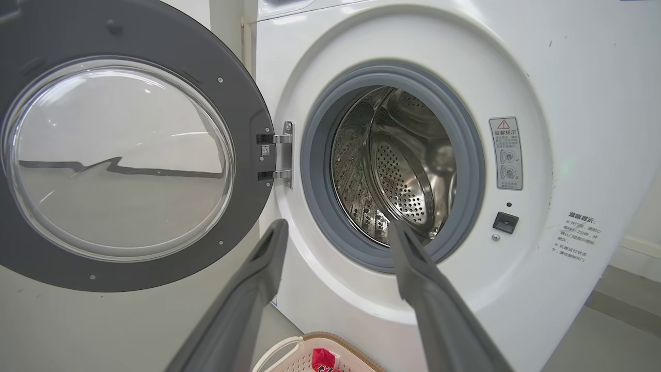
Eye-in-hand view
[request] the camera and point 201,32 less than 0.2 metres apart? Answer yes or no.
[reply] no
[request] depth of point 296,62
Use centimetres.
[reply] 44.7 centimetres
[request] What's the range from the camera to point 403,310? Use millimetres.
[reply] 412 millimetres
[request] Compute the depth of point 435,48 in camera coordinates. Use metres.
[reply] 0.305 metres
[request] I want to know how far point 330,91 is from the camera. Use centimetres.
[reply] 42.8 centimetres
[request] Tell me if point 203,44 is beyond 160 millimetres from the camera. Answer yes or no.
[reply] yes
